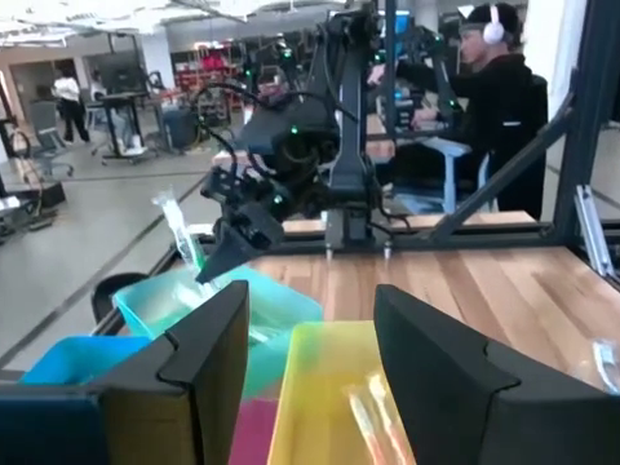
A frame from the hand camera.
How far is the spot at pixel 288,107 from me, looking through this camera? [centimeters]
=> About 51.5 cm from the camera.
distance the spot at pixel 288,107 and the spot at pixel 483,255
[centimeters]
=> I get 45.5 cm.
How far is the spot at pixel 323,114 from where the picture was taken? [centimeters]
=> Its depth is about 54.2 cm.
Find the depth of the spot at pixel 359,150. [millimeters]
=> It's roughly 709 mm from the lens.
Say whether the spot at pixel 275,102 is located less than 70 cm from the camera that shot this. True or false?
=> true
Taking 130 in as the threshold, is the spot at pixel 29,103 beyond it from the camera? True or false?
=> true
